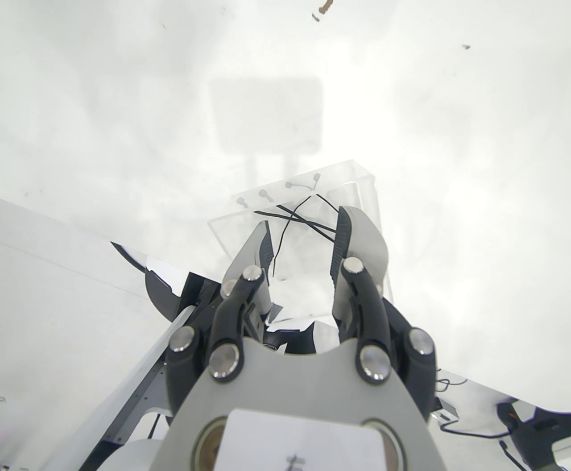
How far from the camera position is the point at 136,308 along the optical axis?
117.9 centimetres

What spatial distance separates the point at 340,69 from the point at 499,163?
121 mm

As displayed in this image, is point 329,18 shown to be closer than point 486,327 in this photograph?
Yes

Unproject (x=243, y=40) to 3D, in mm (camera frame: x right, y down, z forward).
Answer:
(-32, -98, 109)

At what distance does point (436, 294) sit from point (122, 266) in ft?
4.511

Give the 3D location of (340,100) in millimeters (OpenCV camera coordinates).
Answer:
(23, -72, 119)

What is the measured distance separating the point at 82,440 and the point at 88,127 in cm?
35.3

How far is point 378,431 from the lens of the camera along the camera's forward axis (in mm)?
44

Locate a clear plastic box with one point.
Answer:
[357, 187]

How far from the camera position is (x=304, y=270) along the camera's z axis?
0.179 metres

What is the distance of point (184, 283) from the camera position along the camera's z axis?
60.4 cm

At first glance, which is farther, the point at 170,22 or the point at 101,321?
the point at 101,321

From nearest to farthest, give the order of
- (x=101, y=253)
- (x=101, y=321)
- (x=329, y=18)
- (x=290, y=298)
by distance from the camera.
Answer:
(x=329, y=18)
(x=290, y=298)
(x=101, y=253)
(x=101, y=321)

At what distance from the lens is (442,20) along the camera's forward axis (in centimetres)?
10.1

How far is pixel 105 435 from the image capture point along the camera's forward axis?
0.240 m

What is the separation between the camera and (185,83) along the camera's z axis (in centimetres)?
11.9

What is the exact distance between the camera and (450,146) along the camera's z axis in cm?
12.8

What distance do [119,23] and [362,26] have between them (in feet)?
0.431
